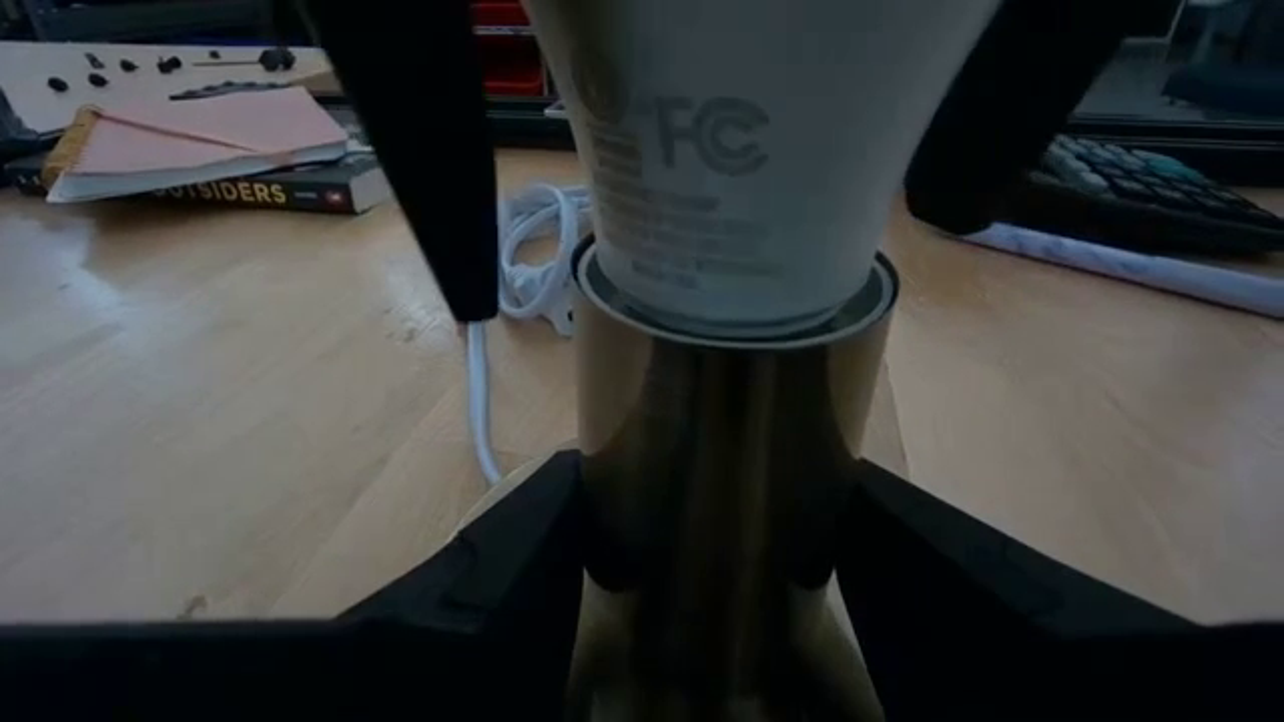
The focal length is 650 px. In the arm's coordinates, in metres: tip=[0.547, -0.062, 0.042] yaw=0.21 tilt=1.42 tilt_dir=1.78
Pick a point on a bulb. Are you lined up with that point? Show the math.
Bulb: pixel (751, 103)
Where the gripper would land if lowered straight down: (694, 615)
Error right in the image ≈ -0.002 m
Error up in the image ≈ -0.026 m, ignoring height (the point only appears above the landing spot because of the viewpoint)
Image right, in the arm's axes = (cos(yaw), sin(yaw)) = (cos(0.21), sin(0.21)) = (0.978, 0.208)
Image up, in the arm's axes = (-sin(yaw), cos(yaw)) = (-0.208, 0.978)
Move = error right * image right + error up * image up = -0.002 * (0.978, 0.208) + (-0.026) * (-0.208, 0.978) = (0.003, -0.026) m
Goal = tip + move = (0.547, -0.062) + (0.003, -0.026) = (0.550, -0.088) m
Distance to move = sqrt(0.003^2 + (-0.026)^2) = 0.026 m
Lined up (within 0.02 m)? 0.026 >= 0.02, so no
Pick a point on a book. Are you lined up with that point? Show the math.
Book: pixel (157, 143)
Where the gripper would land if lowered straight down: (694, 615)
Error right in the image ≈ -0.265 m
Error up in the image ≈ 0.261 m
Image right, in the arm's axes = (cos(yaw), sin(yaw)) = (cos(0.21), sin(0.21)) = (0.978, 0.208)
Image up, in the arm's axes = (-sin(yaw), cos(yaw)) = (-0.208, 0.978)
Move = error right * image right + error up * image up = -0.265 * (0.978, 0.208) + 0.261 * (-0.208, 0.978) = (-0.313, 0.200) m
Goal = tip + move = (0.547, -0.062) + (-0.313, 0.200) = (0.234, 0.138) m
Distance to move = sqrt((-0.313)^2 + 0.200^2) = 0.371 m
Lined up (within 0.02 m)? 0.371 >= 0.02, so no
